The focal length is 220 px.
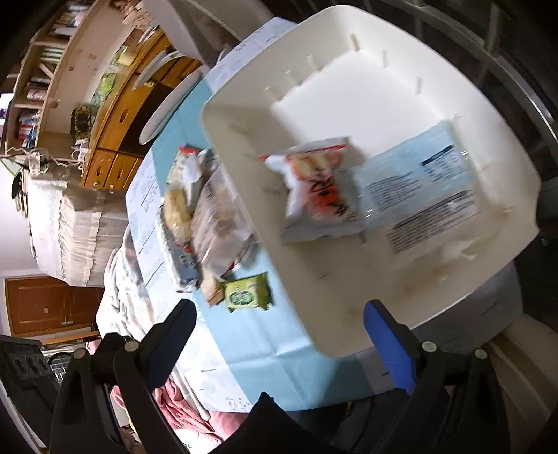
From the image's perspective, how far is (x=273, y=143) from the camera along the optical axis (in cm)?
27.2

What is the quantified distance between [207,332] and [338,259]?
0.282 metres

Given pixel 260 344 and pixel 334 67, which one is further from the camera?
pixel 260 344

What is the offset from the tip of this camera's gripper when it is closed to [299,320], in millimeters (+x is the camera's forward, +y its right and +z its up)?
(36, 15, -28)

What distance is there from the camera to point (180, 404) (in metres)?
0.587

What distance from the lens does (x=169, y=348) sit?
0.078 metres

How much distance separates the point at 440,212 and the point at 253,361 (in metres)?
0.334

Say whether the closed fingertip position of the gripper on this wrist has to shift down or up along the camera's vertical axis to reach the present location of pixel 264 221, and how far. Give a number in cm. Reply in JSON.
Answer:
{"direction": "up", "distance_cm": 5.5}

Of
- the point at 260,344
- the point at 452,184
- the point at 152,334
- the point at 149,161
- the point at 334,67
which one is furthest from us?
the point at 149,161

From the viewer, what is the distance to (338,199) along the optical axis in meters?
0.197

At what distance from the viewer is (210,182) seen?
0.246 meters

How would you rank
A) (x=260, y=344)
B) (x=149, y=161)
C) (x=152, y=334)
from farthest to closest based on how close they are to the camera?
(x=149, y=161), (x=260, y=344), (x=152, y=334)

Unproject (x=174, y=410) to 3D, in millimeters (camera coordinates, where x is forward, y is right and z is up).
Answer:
(606, -447, -716)

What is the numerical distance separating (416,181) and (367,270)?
0.349ft

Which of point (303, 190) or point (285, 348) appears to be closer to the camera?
point (303, 190)

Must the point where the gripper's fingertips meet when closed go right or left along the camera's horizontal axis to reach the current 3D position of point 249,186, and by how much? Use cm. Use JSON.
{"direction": "left", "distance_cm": 3.3}

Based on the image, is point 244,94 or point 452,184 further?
point 244,94

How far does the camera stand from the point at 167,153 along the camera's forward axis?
1.352 ft

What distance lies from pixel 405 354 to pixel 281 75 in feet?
1.032

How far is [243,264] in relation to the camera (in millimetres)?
308

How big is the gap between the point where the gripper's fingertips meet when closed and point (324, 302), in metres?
0.089

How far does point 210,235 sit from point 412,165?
0.748ft

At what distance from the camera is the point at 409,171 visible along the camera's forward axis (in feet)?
0.566

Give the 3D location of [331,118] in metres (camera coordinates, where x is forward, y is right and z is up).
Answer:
(0.234, 0.065, 0.155)

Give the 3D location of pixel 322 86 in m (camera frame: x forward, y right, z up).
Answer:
(0.235, 0.059, 0.213)

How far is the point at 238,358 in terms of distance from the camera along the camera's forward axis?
1.064ft

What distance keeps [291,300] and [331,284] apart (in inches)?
2.94
